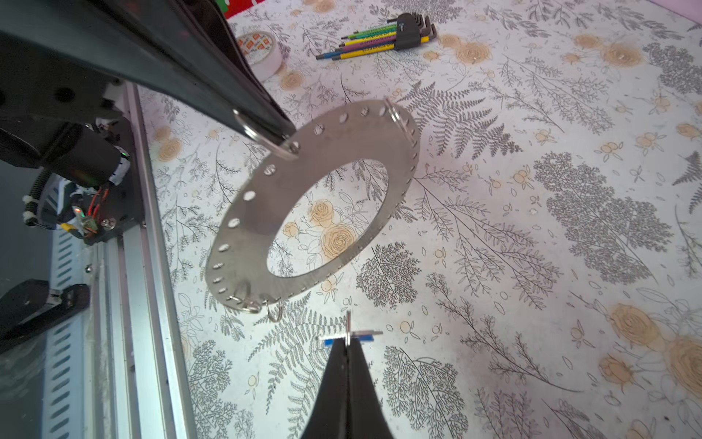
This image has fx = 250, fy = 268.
Along the viewing direction, how far away is the spot at pixel (422, 403)? Give it in centimeters. Number only.
19.6
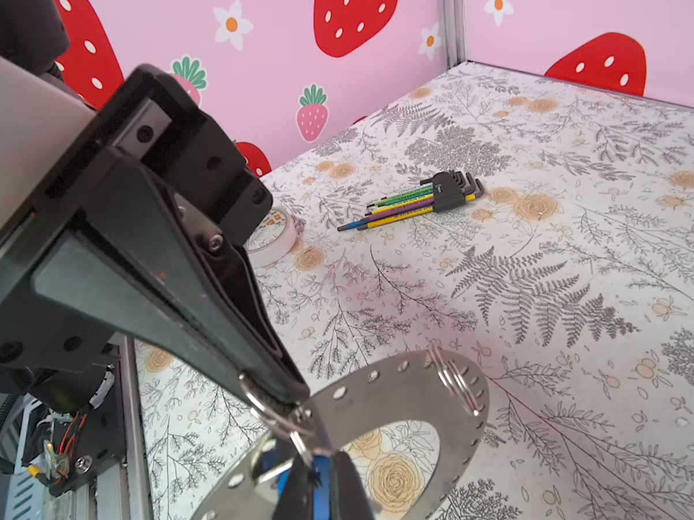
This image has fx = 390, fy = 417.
Along the viewing direction, how far away is the spot at pixel (293, 100)? Give it in centimeters. Number only.
70.2
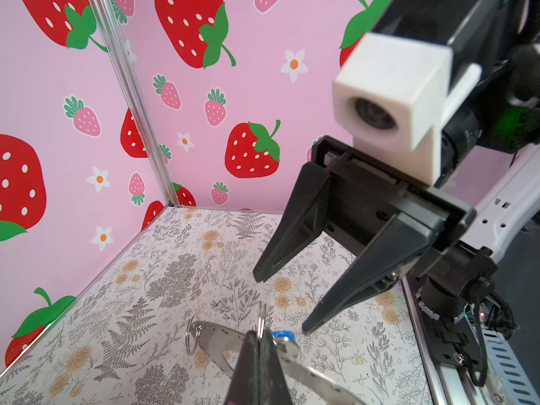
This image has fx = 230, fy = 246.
Along the viewing direction, how far away is the spot at pixel (457, 230)? Give it in centimeters. Number only.
12.4
